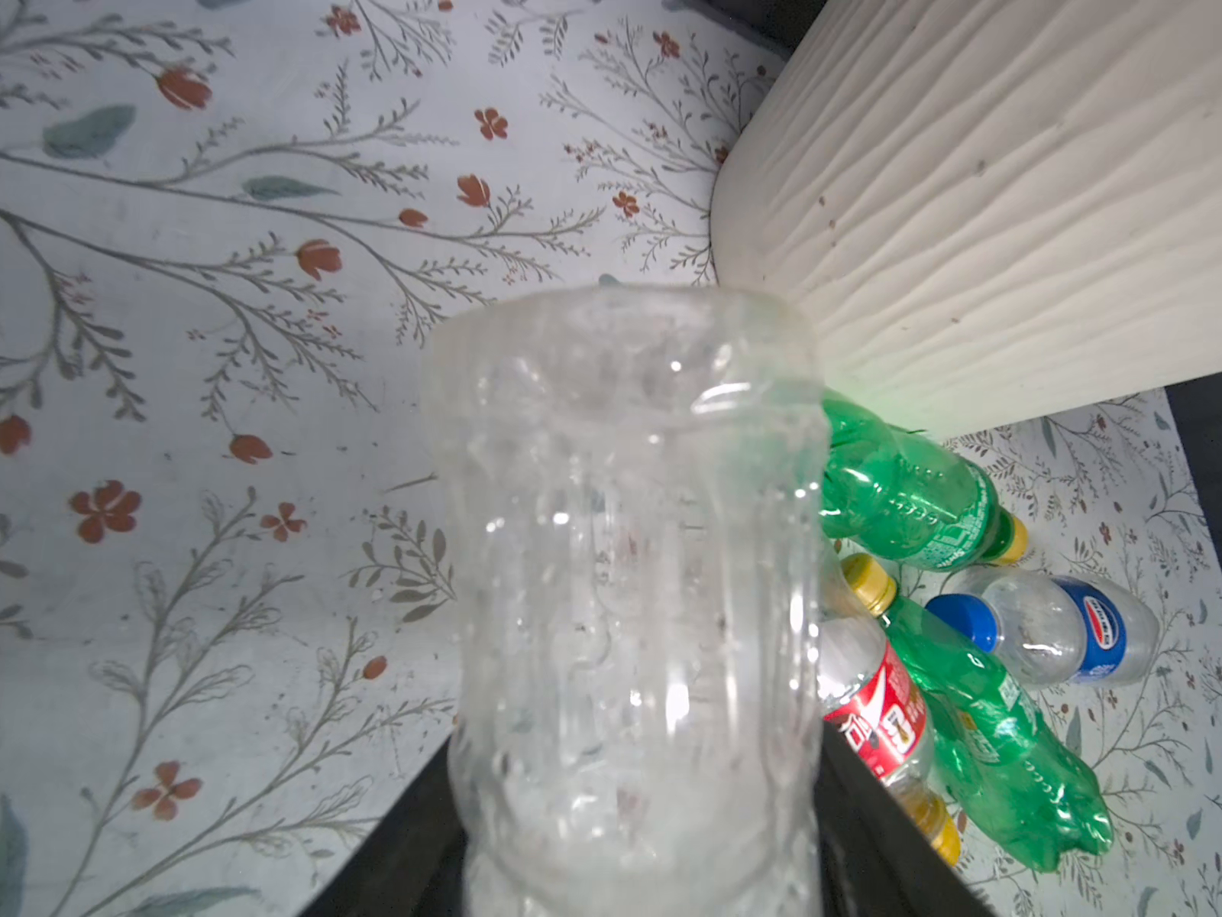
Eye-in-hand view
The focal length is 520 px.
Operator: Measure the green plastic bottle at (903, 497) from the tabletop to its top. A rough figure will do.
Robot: Approx. 6 cm.
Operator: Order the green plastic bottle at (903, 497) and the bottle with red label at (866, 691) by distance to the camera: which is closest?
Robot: The bottle with red label.
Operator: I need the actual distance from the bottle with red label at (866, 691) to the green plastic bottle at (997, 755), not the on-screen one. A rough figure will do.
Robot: Approx. 8 cm.
